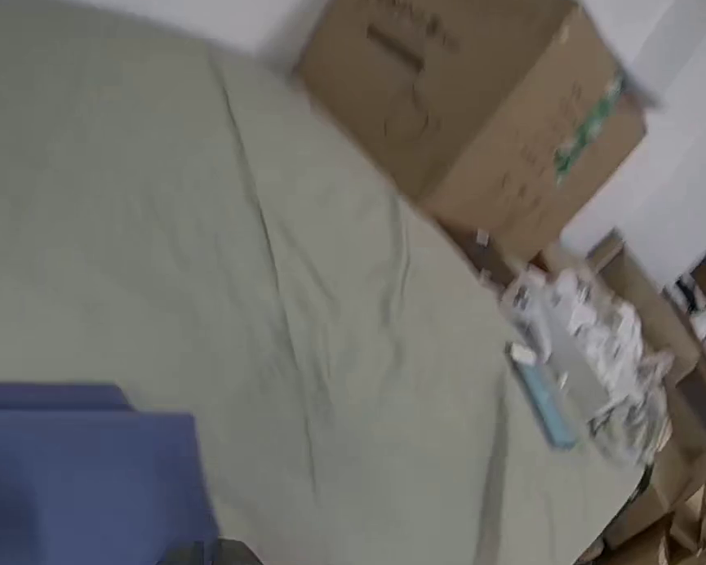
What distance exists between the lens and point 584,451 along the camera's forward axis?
646 mm

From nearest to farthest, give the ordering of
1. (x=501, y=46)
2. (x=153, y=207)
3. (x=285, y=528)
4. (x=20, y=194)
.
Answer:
(x=285, y=528)
(x=20, y=194)
(x=153, y=207)
(x=501, y=46)

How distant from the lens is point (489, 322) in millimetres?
692

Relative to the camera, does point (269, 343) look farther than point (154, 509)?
Yes

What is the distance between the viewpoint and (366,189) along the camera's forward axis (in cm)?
75.4

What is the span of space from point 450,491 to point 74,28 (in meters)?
0.843

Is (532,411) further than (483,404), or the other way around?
(532,411)

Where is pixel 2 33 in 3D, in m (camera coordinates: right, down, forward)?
(-0.453, -0.385, 0.471)

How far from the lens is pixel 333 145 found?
83.5cm

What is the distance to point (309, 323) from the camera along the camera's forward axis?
39.1 centimetres

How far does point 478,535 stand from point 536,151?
74.1cm

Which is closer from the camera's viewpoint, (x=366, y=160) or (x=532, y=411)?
(x=532, y=411)

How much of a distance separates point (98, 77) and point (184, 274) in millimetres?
375

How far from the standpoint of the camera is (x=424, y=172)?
2.825 feet

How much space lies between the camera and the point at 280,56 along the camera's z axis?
1131mm

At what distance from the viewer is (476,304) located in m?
0.710

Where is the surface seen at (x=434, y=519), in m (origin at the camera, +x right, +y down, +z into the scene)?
(0.072, 0.176, 0.329)

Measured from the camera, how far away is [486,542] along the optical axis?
1.159ft

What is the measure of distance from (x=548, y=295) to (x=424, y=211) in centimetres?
27.2

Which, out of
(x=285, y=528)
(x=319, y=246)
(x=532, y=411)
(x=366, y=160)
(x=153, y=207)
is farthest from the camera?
(x=366, y=160)

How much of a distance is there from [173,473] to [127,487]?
27mm

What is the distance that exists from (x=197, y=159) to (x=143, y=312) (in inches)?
10.10

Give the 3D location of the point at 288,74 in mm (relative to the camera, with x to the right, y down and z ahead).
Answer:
(-135, -537, 1133)
